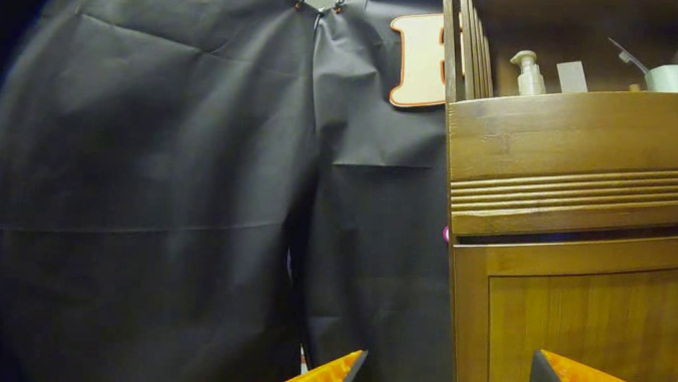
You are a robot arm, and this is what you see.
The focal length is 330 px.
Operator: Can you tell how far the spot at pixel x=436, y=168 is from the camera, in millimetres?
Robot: 633 mm
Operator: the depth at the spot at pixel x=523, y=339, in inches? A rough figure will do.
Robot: 9 in
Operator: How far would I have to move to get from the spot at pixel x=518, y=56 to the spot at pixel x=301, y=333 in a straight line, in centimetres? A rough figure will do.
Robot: 75 cm
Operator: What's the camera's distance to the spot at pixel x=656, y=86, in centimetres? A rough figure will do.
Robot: 26 cm
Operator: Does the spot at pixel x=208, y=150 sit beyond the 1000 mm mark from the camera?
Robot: no
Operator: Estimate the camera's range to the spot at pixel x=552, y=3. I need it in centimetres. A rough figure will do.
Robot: 45 cm
